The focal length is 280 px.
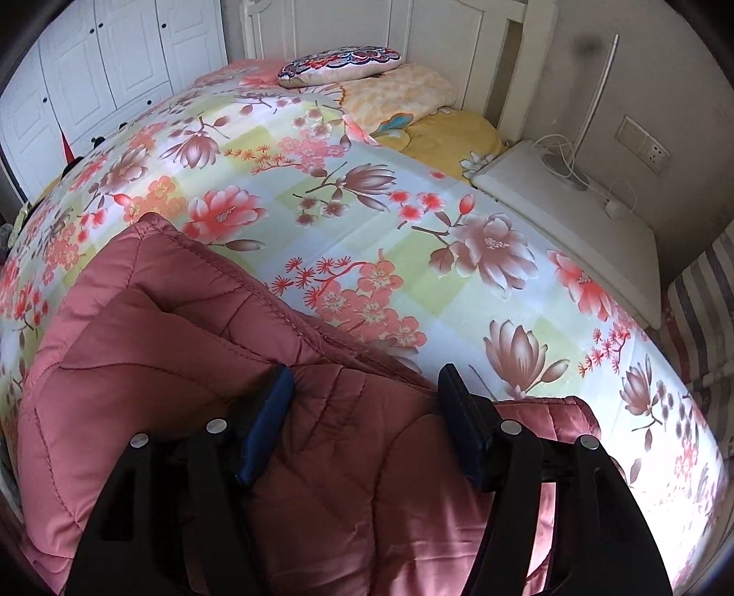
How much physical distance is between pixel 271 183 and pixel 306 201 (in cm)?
5.0

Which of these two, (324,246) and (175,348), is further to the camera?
(324,246)

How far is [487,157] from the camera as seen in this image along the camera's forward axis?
1.913ft

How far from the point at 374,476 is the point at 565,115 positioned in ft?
3.029

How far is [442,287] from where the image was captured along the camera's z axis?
0.186m

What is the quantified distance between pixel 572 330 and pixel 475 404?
145 millimetres

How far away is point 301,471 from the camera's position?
78mm

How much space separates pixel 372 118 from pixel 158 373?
66.2 centimetres

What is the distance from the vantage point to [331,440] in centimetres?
9.0

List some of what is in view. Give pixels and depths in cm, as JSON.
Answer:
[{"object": "pink quilted jacket", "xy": [192, 366], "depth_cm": 8.8}, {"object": "flowered bed", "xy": [413, 256], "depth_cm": 19.8}]

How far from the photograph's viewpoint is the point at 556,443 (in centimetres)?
6.6

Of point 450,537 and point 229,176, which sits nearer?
point 450,537

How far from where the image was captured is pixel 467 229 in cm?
21.6

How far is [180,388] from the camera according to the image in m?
0.080

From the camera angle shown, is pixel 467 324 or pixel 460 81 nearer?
pixel 467 324

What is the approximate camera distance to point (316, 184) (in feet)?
0.781

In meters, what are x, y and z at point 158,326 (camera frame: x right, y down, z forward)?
(-0.082, 0.009, 0.087)

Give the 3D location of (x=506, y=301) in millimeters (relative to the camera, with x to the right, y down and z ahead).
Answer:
(97, -1, 182)
